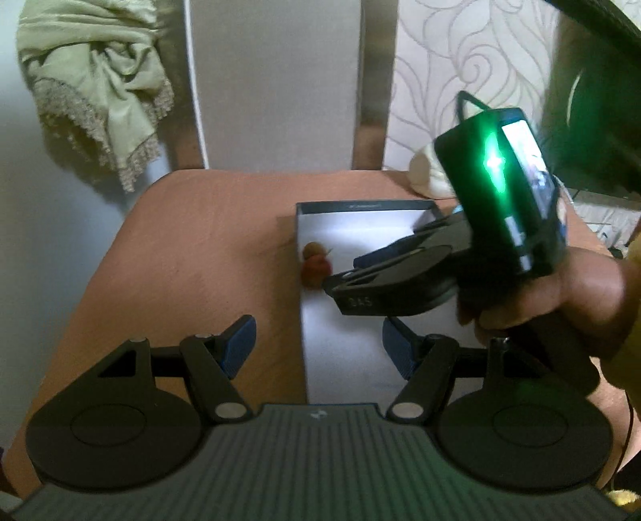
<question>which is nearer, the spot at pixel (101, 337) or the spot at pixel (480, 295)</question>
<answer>Should be the spot at pixel (480, 295).</answer>
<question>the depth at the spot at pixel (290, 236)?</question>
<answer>36.5 cm or so.</answer>
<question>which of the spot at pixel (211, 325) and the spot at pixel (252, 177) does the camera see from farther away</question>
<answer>That would be the spot at pixel (252, 177).</answer>
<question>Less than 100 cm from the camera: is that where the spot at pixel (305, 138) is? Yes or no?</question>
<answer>yes</answer>
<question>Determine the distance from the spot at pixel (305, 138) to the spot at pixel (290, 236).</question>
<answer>About 23.6 cm.</answer>
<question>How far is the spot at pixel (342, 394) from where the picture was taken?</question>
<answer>21.8 cm from the camera.</answer>
